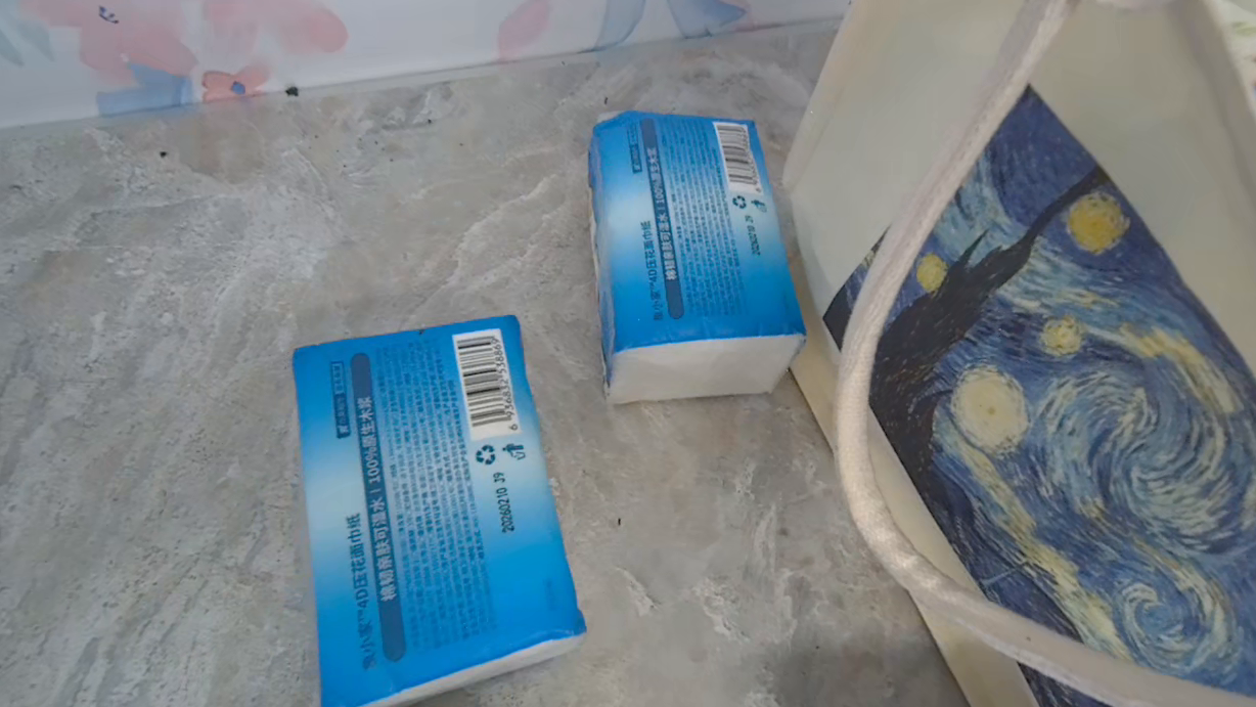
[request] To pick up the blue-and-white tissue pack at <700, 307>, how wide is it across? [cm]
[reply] 9.3 cm wide.
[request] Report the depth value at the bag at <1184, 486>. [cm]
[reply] It's about 21.1 cm away.
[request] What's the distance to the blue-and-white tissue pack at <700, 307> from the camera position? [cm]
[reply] Depth: 31.5 cm.
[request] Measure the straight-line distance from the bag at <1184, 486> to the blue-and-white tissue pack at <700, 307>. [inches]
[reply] 7.5 in or so.
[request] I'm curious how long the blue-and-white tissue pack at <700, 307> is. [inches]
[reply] Approximately 5.4 in.
